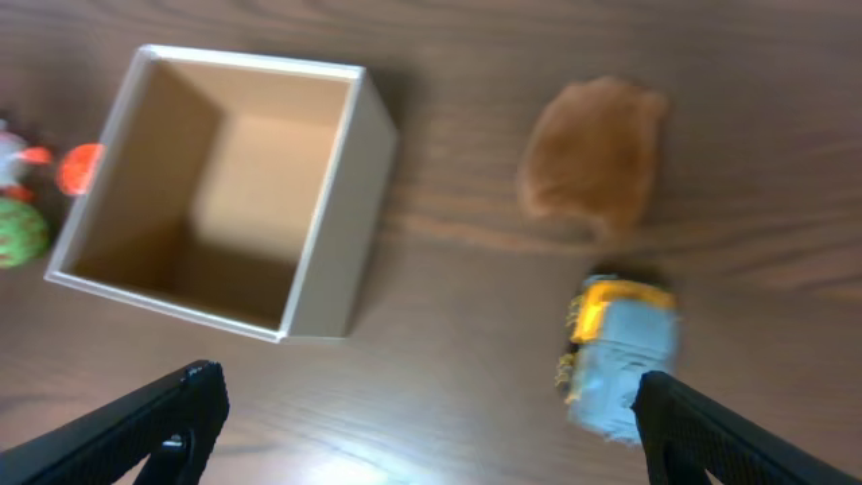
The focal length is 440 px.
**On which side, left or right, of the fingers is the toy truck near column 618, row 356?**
right

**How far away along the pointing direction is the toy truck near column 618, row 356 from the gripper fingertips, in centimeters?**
13.5 cm

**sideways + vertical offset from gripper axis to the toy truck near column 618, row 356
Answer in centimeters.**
right by 11.3 cm / down by 9.8 cm

